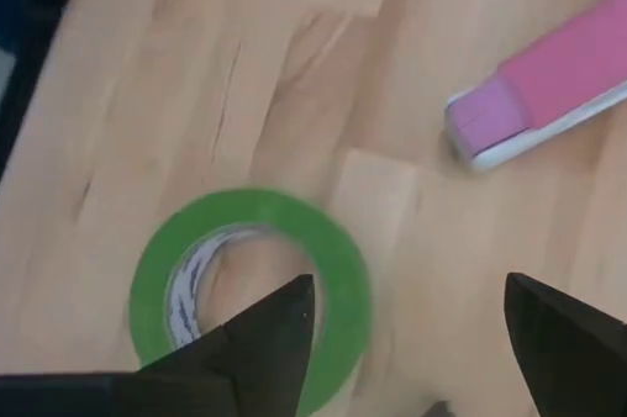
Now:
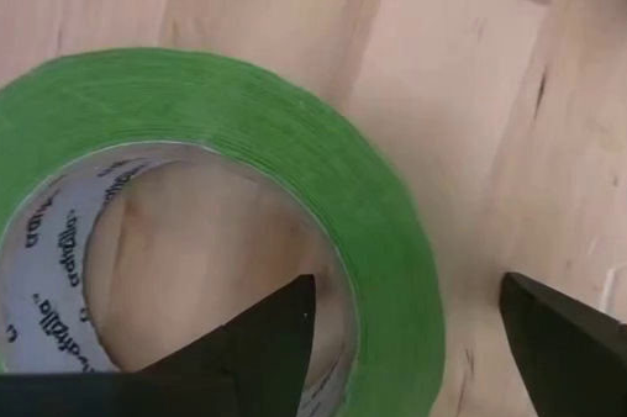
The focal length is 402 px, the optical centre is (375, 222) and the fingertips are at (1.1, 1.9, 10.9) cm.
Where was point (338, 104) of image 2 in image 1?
[324, 208]
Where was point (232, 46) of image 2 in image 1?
[276, 184]
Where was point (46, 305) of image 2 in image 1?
[181, 303]
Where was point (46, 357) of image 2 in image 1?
[180, 330]
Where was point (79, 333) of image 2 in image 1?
[191, 322]
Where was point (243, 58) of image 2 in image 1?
[281, 189]
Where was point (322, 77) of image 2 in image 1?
[316, 197]
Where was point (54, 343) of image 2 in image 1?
[183, 323]
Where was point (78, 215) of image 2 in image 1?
[201, 260]
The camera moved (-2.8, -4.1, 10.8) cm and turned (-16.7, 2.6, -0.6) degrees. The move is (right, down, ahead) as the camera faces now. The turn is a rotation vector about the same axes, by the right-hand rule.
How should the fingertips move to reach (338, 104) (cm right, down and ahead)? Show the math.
In image 1: (324, 208)
Lens distortion: small
Without the rotation = (324, 208) rotated by (16.7, -2.6, 0.6) degrees = (303, 85)
Disparity in x = 303 - 338 = -35 px
Pixels from centre = 303 - 375 = -72 px
Depth = (focal length * move right - pixels from centre * move ahead) / disparity = (402 * (-2.8) - (-72) * 10.8) / (-35) = (-1125.6 - (-777.6)) / (-35) = -348 / (-35) = 9.9 cm
Right of the camera = (x - centre x) * depth / focal length = (338 - 375) * 9.9 / 402 = -0.9 cm
Down from the camera = (y - centre y) * depth / focal length = (104 - 222) * 9.9 / 402 = -2.9 cm
Offset = (right, down, depth) - fingertips = (-0.9, -2.9, 9.9) - (1.1, 1.9, 10.9) = (-2.0, -4.8, -1.0) cm
Would closing now pinch that exact spot? no
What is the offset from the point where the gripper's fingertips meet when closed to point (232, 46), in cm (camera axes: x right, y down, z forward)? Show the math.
In image 1: (276, 184)
Lens distortion: small, but the shift is too small to rely on once the turn is undone
Estimated depth ~ 10.2 cm
Right of the camera = (x - centre x) * depth / focal length = (232 - 375) * 10.2 / 402 = -3.6 cm
Down from the camera = (y - centre y) * depth / focal length = (46 - 222) * 10.2 / 402 = -4.5 cm
Offset = (right, down, depth) - fingertips = (-3.6, -4.5, 10.2) - (1.1, 1.9, 10.9) = (-4.7, -6.4, -0.7) cm
Would closing now pinch that exact spot? no
